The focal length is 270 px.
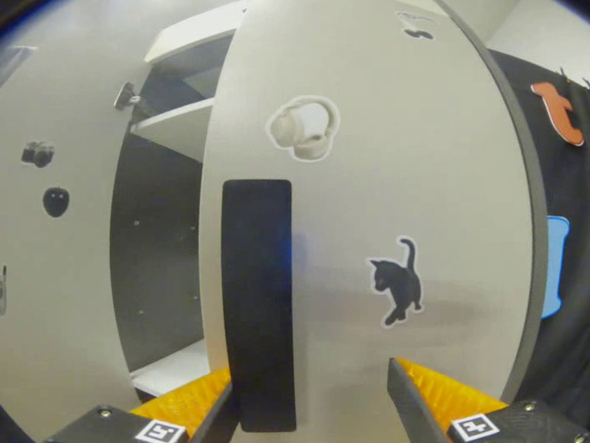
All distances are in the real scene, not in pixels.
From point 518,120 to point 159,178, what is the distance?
0.515 metres

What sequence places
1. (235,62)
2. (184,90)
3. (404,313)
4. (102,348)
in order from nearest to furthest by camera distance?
(404,313) → (235,62) → (102,348) → (184,90)

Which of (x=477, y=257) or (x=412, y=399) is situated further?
(x=477, y=257)

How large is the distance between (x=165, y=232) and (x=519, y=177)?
50.6 centimetres

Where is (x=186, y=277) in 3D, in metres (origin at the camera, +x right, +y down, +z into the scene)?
(-0.218, 0.121, 0.489)

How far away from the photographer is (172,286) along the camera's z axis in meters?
0.443

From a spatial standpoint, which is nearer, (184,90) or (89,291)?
(89,291)

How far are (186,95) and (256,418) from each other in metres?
0.597

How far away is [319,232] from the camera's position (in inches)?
6.06

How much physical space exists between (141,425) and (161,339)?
40.0 centimetres

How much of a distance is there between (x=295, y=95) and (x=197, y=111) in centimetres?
22.5

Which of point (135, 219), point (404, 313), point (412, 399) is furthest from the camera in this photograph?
point (135, 219)

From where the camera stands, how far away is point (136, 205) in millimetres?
373

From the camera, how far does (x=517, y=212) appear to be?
0.151m

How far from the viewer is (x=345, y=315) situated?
14.6 cm

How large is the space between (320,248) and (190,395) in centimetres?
11.5

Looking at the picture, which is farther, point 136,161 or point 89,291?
point 136,161

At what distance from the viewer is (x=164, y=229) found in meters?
0.440

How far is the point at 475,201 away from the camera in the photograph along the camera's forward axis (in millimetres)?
153

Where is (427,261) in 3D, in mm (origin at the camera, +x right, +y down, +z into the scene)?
(82, 26, 149)

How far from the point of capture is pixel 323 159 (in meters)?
0.161

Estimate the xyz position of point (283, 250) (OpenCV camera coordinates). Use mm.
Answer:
(-5, 15, 120)

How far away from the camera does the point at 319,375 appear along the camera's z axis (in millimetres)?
139
